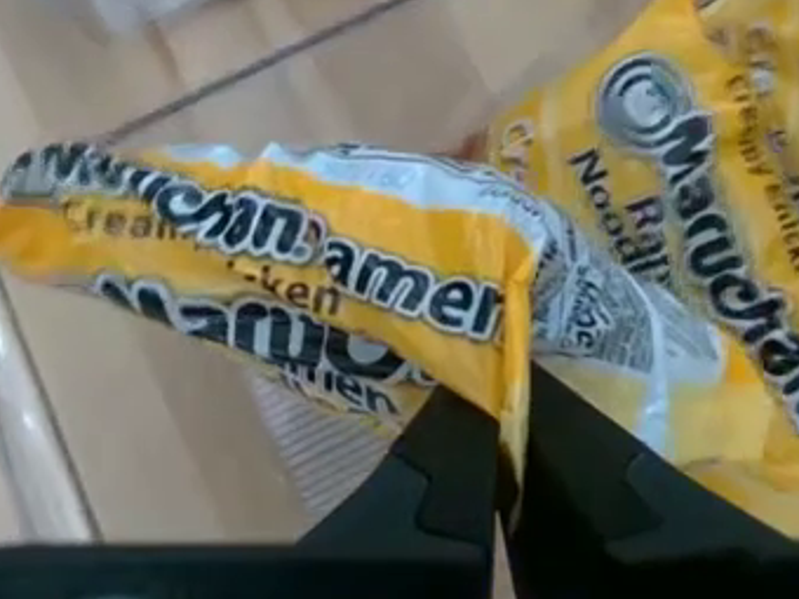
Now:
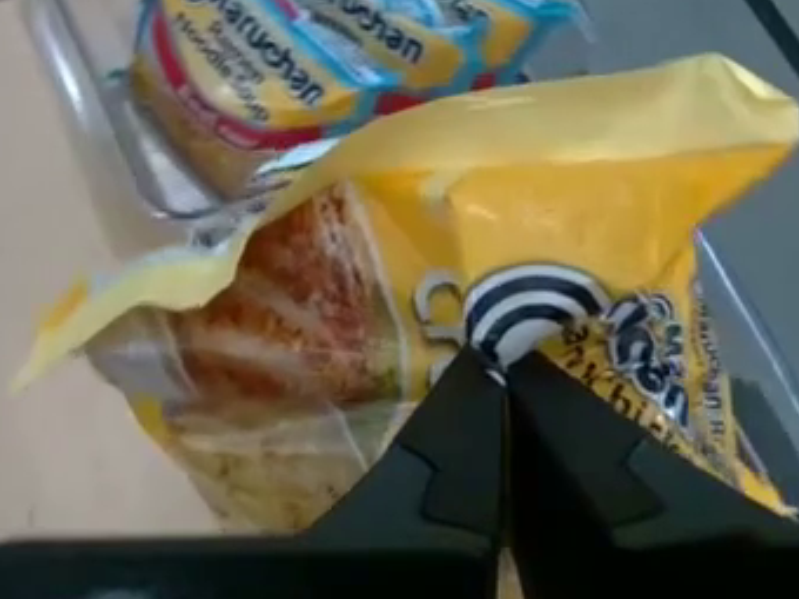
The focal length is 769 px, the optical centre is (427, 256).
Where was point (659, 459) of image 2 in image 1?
on the gripper
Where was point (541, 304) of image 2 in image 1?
moved
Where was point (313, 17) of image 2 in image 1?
out of view
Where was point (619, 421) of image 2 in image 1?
on the gripper
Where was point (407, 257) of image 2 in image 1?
moved
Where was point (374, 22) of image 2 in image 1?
out of view
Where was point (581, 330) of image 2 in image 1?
moved
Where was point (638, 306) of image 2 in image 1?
moved
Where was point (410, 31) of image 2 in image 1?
out of view
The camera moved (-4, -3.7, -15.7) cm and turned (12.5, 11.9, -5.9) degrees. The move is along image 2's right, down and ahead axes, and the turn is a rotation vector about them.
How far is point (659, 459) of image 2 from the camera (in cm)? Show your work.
Same point in image 1: it moves with the camera, so can't triangulate
Depth ≈ 7.0 cm
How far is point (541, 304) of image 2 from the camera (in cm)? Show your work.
Same point in image 1: it moved, so can't triangulate
Depth ≈ 10.1 cm
